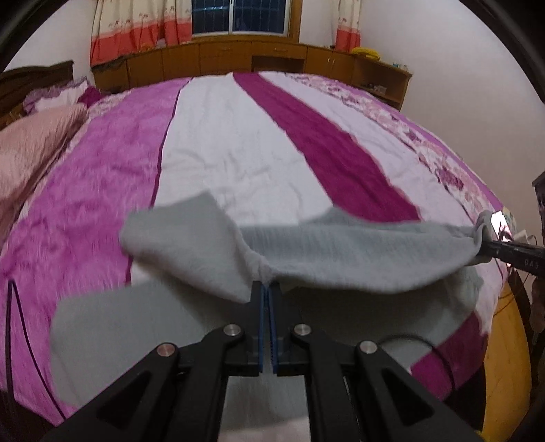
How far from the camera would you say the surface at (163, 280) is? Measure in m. 0.20 meters
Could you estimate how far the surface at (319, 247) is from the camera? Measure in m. 0.21 meters
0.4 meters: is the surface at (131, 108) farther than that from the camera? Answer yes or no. yes
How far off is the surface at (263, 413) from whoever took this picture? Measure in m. 0.12 meters
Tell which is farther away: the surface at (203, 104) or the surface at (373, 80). the surface at (373, 80)
